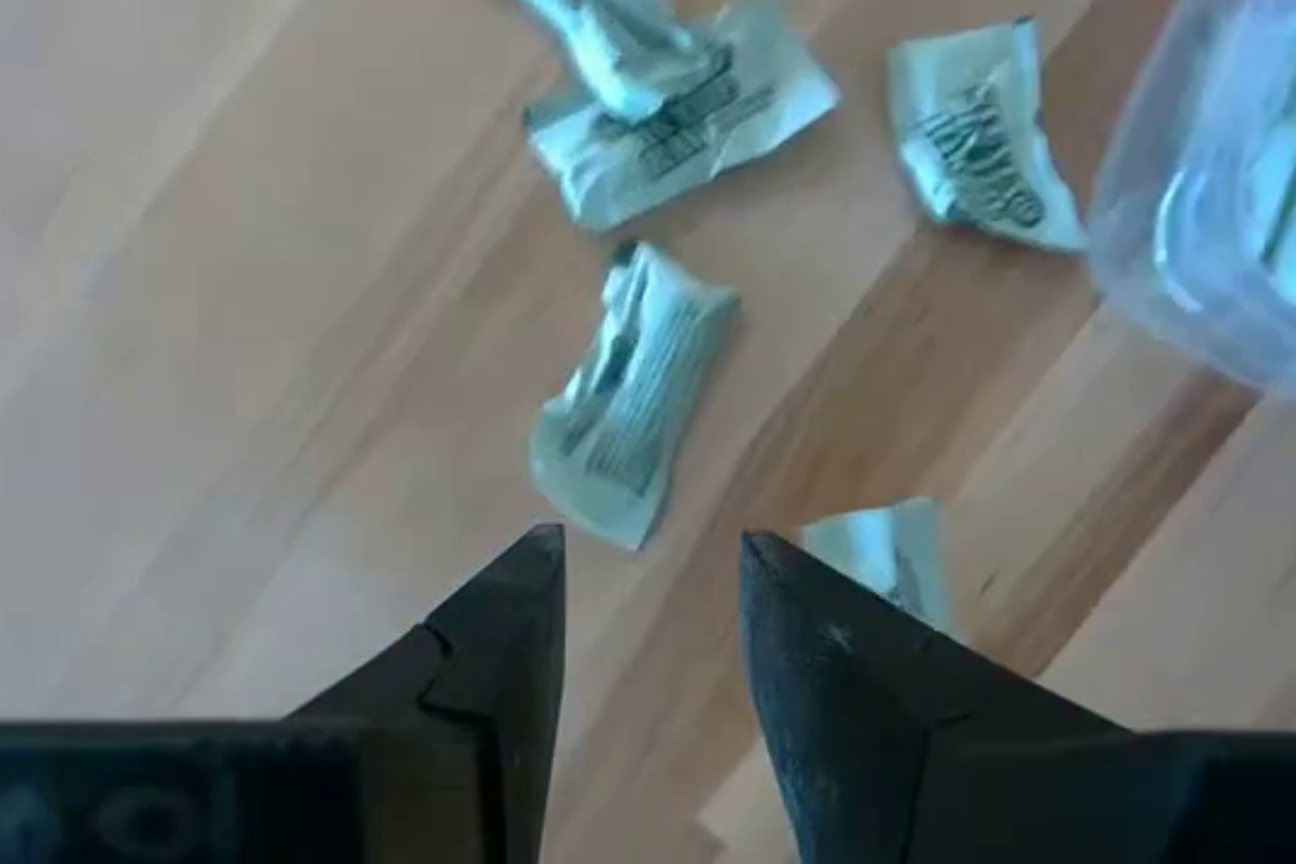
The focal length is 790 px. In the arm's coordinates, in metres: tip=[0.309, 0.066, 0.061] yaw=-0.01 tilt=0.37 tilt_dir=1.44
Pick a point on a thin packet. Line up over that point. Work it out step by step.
Thin packet: pixel (624, 163)
Spot straight below the gripper: (624, 527)
Error right in the image ≈ -0.001 m
Error up in the image ≈ 0.076 m
Image right, in the arm's axes = (cos(yaw), sin(yaw)) = (cos(-0.01), sin(-0.01)) = (1.000, -0.010)
Image up, in the arm's axes = (-sin(yaw), cos(yaw)) = (0.010, 1.000)
Move = error right × image right + error up × image up = -0.001 × (1.000, -0.010) + 0.076 × (0.010, 1.000) = (0.000, 0.076) m
Goal = tip + move = (0.309, 0.066) + (0.000, 0.076) = (0.309, 0.142) m
Length of the move = √(0.000² + 0.076²) = 0.076 m
Lined up before the move (within 0.02 m)? 0.076 ≥ 0.02, so no
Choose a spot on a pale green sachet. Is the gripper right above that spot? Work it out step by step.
Pale green sachet: pixel (610, 428)
Spot straight below the gripper: (624, 527)
Error right in the image ≈ -0.003 m
Error up in the image ≈ 0.021 m
Image right, in the arm's axes = (cos(yaw), sin(yaw)) = (cos(-0.01), sin(-0.01)) = (1.000, -0.010)
Image up, in the arm's axes = (-sin(yaw), cos(yaw)) = (0.010, 1.000)
Move = error right × image right + error up × image up = -0.003 × (1.000, -0.010) + 0.021 × (0.010, 1.000) = (-0.003, 0.021) m
Goal = tip + move = (0.309, 0.066) + (-0.003, 0.021) = (0.306, 0.087) m
Length of the move = √((-0.003)² + 0.021²) = 0.021 m
Lined up (within 0.02 m)? 0.021 ≥ 0.02, so no
